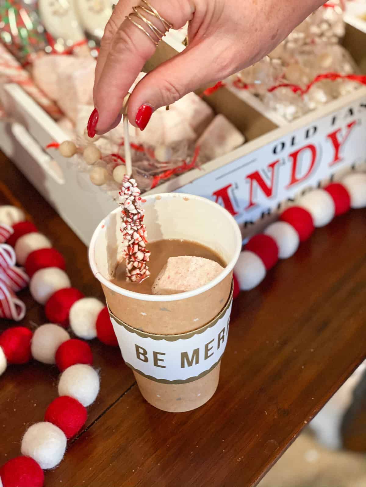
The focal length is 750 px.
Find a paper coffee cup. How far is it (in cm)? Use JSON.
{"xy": [173, 319], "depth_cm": 43.3}
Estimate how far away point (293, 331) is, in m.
0.542
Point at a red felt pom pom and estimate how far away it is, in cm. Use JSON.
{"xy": [67, 415], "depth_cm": 47.4}
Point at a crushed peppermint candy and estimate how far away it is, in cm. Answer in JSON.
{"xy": [133, 231], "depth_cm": 44.2}
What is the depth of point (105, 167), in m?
0.546
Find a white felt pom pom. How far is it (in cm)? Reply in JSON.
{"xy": [44, 444], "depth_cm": 46.1}
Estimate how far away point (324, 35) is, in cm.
66.4
